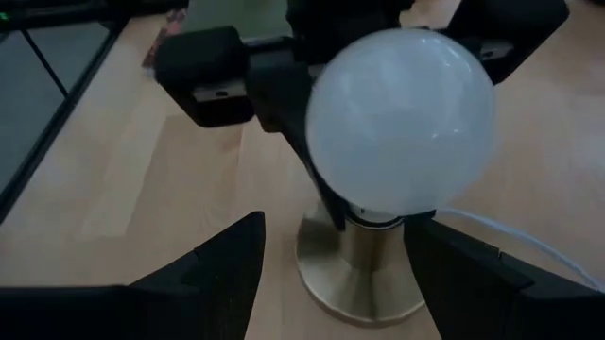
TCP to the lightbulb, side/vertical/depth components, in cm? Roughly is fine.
2 right, then 4 up, then 1 back
